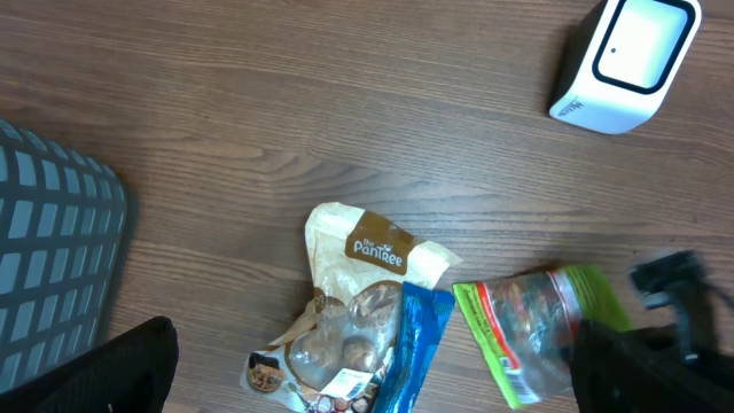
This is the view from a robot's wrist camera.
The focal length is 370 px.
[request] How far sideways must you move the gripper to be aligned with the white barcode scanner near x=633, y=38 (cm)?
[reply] Right 25.3 cm.
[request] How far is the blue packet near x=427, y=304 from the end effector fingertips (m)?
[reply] 0.295 m.
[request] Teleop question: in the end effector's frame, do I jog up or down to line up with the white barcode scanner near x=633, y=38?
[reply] Up.
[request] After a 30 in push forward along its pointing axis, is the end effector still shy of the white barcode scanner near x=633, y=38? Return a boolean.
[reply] False
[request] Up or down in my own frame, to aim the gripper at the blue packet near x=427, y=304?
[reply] Down.
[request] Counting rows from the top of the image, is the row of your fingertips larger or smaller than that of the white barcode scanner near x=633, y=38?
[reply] Larger.
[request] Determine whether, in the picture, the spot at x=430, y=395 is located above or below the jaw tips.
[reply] Below.
